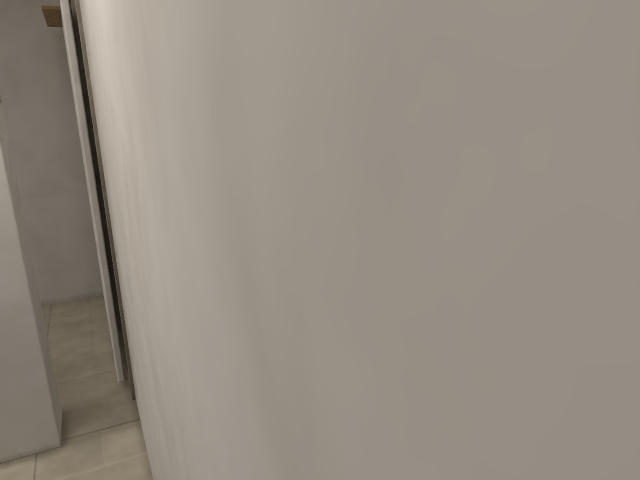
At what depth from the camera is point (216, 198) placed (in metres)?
0.419

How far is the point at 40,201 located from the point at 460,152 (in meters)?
4.547

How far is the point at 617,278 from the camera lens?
10.5 cm

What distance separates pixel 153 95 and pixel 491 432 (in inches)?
24.67

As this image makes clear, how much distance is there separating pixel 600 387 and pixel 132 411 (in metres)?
3.081

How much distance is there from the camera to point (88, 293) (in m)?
4.396

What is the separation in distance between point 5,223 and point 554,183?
99.08 inches

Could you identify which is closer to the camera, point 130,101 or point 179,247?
point 179,247

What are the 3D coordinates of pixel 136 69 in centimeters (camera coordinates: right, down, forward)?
(-28.6, -26.6, 77.9)

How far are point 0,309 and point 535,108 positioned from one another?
2640 millimetres

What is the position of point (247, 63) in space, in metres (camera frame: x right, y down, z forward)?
(-0.043, -0.106, 0.300)

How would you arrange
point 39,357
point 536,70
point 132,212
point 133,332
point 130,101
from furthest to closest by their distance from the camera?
point 39,357 → point 133,332 → point 132,212 → point 130,101 → point 536,70

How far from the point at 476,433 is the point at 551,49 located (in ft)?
0.363

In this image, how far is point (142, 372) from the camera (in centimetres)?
186.5

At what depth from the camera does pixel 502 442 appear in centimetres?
14.4

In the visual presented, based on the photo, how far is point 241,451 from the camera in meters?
0.470

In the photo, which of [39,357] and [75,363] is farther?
[75,363]

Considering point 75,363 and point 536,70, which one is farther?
point 75,363

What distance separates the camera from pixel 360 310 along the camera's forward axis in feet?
0.697

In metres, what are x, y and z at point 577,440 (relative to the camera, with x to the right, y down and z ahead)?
(0.062, 0.048, 0.120)

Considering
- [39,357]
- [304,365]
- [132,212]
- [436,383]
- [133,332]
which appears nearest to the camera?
[436,383]

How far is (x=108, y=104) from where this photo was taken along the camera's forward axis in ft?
4.881

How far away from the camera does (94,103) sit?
2390 millimetres
